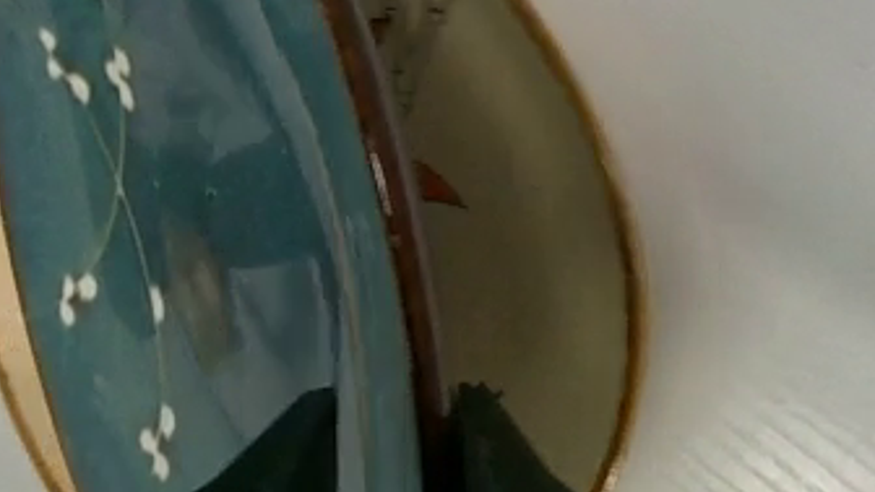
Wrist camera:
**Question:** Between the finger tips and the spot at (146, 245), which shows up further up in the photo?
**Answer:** the spot at (146, 245)

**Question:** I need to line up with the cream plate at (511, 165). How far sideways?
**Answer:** right by 2.2cm

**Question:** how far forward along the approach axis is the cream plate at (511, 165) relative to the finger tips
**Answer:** about 7.6cm

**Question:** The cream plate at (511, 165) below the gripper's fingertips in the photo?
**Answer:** no

